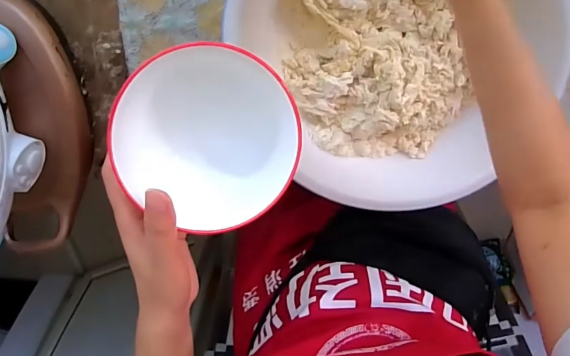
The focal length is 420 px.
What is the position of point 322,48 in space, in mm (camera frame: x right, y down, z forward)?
(41, -143, 454)

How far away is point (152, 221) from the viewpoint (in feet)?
0.82

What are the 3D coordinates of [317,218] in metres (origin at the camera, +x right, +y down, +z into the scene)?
(0.046, 0.058, 0.594)

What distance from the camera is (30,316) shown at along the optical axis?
139.4cm

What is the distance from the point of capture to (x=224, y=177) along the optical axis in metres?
0.31

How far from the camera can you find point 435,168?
18.28 inches

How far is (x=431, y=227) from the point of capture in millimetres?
478

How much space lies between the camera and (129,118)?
11.19 inches

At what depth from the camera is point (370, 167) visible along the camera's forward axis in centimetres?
47.4

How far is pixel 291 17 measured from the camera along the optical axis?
43.9 centimetres

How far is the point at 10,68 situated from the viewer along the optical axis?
39.0cm
